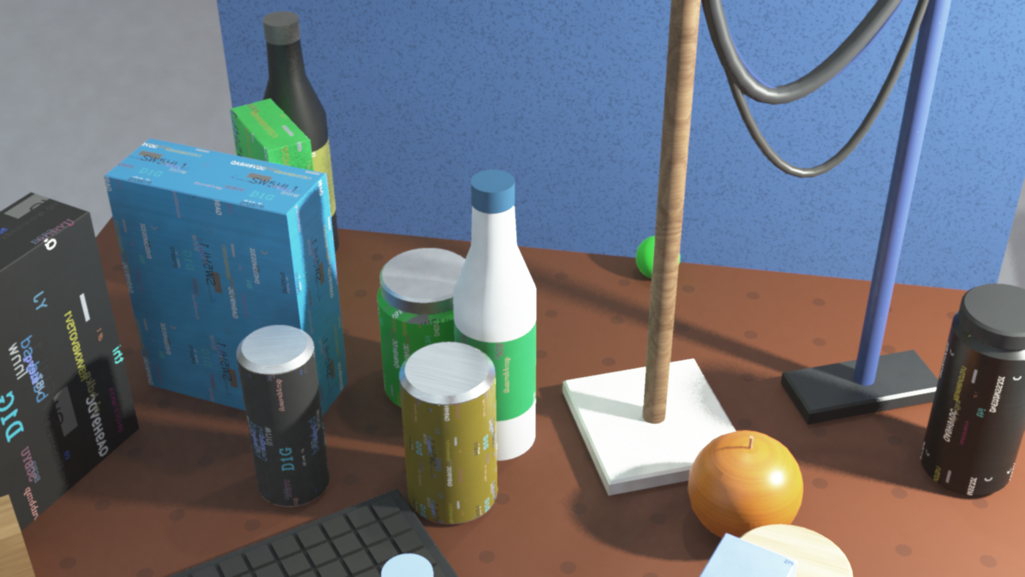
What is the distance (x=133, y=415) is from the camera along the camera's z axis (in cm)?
102.9

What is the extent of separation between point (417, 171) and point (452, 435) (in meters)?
0.75

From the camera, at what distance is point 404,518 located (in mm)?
938

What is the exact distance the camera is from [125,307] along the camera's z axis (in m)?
1.17

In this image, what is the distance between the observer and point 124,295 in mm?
1186

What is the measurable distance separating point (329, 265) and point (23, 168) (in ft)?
6.52

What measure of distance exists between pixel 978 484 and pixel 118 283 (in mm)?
752

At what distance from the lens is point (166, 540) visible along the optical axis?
3.099ft

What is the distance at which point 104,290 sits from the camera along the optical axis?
3.143 feet

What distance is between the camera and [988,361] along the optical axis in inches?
35.44

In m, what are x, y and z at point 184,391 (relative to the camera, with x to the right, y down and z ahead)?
(-0.266, 0.083, 1.071)

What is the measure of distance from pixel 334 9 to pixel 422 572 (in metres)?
0.89

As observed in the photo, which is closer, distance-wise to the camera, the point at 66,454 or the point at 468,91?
the point at 66,454

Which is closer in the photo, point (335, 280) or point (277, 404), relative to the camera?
point (277, 404)

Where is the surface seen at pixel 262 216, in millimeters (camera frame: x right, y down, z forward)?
(-176, -51, 931)

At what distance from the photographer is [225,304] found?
99.6 centimetres

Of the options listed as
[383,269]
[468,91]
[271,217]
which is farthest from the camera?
[468,91]
